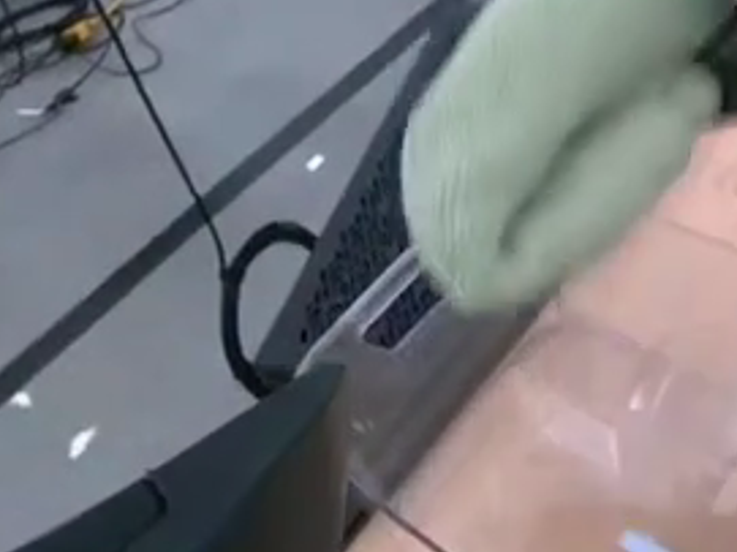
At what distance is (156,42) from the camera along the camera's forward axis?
7.682ft

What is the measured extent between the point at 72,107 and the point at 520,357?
2.034 meters

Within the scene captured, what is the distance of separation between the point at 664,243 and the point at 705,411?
0.104 m

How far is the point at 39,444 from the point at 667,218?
1.370 meters

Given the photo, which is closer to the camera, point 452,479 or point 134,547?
point 134,547

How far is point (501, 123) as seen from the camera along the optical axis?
0.208 metres

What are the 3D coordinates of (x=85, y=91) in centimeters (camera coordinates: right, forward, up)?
(-69.3, 227.8, 46.1)

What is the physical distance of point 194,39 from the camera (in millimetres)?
2313

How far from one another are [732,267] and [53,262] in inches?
65.72

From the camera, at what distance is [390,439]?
1.299ft

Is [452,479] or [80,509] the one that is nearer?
[452,479]

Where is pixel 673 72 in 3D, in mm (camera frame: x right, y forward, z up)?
(79, 220, 53)

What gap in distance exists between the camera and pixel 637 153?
0.220 meters

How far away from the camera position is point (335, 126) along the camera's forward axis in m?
1.950

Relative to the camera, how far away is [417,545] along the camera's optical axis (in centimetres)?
38.0

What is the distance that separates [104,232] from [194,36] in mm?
675

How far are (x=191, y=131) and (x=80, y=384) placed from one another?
0.676m

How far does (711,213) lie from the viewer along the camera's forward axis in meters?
0.457

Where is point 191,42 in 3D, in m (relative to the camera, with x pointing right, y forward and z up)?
(-0.443, 2.306, 0.598)

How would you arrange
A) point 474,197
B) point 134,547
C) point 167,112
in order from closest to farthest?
point 134,547
point 474,197
point 167,112

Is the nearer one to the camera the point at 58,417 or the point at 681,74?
the point at 681,74

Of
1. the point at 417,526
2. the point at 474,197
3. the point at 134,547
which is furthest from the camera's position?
the point at 417,526

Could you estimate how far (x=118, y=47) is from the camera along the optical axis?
217.7 cm
